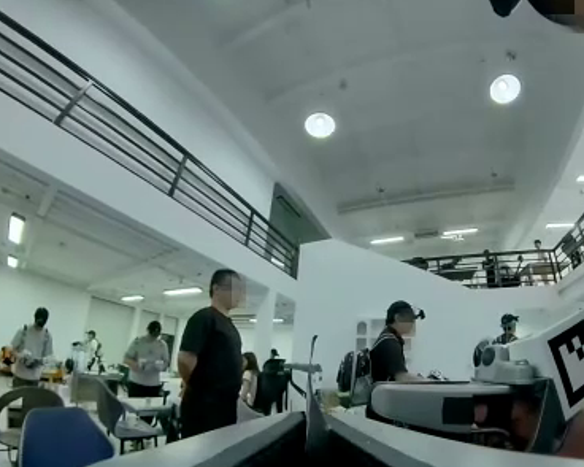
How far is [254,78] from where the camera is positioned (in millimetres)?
5076

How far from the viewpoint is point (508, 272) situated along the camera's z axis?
5048 mm

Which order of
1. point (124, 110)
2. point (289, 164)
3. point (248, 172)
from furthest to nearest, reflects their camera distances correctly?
point (289, 164) → point (248, 172) → point (124, 110)

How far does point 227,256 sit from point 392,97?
4811 millimetres

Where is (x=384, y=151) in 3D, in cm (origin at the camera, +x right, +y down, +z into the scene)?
(241.8, -225.9, 625.1)

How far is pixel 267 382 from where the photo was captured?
2.524 m

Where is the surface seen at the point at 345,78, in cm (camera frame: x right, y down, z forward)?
(105.1, -331.2, 483.0)

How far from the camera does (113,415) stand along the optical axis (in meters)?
1.265

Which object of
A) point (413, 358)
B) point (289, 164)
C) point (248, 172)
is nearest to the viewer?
point (413, 358)

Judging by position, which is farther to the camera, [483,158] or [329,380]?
[483,158]

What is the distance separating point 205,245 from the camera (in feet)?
11.308

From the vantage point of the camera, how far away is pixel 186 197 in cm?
356.7

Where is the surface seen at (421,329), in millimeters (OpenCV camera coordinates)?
(2285, 1602, 3617)

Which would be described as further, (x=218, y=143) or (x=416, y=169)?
(x=416, y=169)

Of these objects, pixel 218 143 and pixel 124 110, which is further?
pixel 218 143

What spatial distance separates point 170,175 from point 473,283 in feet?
23.206

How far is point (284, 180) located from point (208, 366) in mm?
5247

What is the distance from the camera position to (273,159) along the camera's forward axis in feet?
18.352

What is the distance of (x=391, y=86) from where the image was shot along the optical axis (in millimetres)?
4764

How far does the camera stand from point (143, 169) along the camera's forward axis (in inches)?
118.25

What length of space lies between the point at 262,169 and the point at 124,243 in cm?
338.6

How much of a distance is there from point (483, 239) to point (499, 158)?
14.712 feet

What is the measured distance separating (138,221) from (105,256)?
92.45 inches
